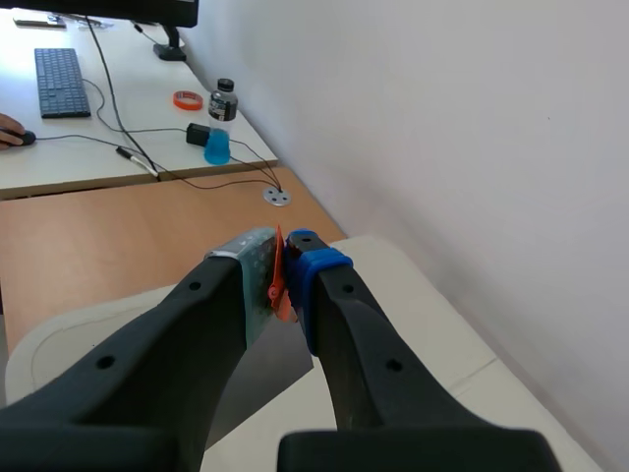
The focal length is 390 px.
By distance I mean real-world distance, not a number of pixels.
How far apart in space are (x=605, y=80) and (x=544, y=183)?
0.152m

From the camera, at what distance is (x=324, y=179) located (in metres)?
1.004

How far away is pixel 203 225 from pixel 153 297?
423 millimetres

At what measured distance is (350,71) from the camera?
84.5 cm

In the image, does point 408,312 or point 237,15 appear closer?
point 408,312

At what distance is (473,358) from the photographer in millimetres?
524

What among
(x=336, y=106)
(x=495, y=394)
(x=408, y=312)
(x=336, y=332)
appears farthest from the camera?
(x=336, y=106)

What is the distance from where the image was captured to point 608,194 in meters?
0.509

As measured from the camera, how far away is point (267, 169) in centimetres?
108.9

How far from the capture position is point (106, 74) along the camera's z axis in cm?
119.5

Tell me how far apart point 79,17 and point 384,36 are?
4.290 ft

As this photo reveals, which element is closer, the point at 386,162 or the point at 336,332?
the point at 336,332

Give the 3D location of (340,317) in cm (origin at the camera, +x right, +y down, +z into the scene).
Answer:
(0.4, 1.8, 8.1)

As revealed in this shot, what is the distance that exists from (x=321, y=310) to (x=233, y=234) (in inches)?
31.51

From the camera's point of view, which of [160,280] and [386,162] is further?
[386,162]

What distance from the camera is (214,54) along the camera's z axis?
4.458ft

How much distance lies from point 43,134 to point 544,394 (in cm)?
120.4

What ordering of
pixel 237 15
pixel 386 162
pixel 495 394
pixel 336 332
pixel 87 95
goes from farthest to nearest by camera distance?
pixel 237 15 > pixel 87 95 > pixel 386 162 > pixel 495 394 > pixel 336 332

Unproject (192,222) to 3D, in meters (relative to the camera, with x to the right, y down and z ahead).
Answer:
(-0.289, -0.025, 0.864)

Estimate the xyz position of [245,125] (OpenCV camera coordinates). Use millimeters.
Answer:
(-238, -340, 1209)

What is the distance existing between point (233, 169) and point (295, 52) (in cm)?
34.5

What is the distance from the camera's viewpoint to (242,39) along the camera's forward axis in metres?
1.186

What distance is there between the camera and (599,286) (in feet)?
1.776
